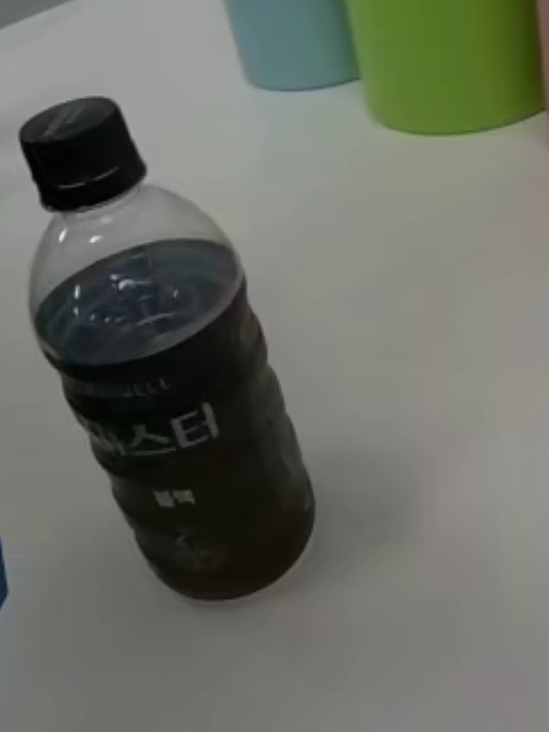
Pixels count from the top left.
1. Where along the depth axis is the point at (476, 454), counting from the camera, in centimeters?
36.6 cm.
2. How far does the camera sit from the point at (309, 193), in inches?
22.7 in.
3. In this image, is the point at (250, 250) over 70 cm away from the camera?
No.
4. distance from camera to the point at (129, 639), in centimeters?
34.0 cm.
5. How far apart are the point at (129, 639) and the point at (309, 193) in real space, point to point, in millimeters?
325 mm.
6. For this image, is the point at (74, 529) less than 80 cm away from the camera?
Yes.
